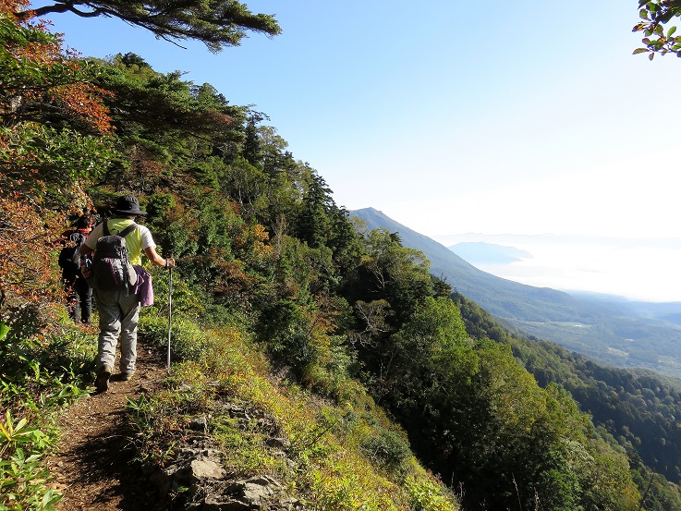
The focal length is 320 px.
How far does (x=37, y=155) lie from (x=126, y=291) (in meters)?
1.56

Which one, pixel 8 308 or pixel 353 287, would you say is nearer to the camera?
pixel 8 308

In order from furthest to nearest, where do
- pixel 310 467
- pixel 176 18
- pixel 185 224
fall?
pixel 185 224 → pixel 176 18 → pixel 310 467

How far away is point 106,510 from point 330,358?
506 inches

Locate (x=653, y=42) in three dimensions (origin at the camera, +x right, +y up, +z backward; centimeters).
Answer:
(199, 135, -203)

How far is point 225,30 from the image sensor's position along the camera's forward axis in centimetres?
722

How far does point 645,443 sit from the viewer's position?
62480 mm

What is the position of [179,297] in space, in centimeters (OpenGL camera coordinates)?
(-441, -114, -880)

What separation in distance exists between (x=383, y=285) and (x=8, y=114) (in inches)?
1038

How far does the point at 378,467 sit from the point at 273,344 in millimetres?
7519

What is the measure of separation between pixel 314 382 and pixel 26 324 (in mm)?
11106

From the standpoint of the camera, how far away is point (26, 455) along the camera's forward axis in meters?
2.34

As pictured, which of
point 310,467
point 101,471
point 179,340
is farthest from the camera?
point 179,340

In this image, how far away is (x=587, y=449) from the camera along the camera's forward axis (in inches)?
975

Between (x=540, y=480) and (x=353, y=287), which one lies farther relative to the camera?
(x=353, y=287)

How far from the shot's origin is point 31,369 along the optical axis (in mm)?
3146

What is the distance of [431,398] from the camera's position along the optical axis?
21924 millimetres

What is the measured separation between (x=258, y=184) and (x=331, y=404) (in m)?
20.1

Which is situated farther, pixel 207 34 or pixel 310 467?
pixel 207 34

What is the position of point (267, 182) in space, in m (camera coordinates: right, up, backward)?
(-6.59, 6.59, -28.97)

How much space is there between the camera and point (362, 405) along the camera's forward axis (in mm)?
15910

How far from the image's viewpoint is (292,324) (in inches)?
562

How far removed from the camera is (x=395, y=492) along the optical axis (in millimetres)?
4822
